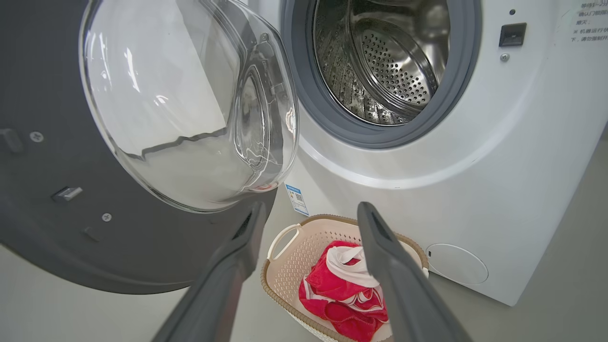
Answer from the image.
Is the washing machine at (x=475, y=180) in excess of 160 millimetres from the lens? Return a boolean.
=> True
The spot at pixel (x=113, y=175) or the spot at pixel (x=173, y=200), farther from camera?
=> spot at pixel (x=173, y=200)
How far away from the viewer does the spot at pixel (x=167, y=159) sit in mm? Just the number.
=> 238
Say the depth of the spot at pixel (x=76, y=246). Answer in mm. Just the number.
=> 171
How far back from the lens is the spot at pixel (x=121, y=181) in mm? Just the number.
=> 202
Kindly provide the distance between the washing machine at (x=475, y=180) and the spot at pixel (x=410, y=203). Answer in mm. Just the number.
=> 123
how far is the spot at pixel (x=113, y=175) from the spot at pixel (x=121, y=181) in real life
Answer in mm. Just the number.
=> 8
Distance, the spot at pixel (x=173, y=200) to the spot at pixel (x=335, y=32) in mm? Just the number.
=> 578
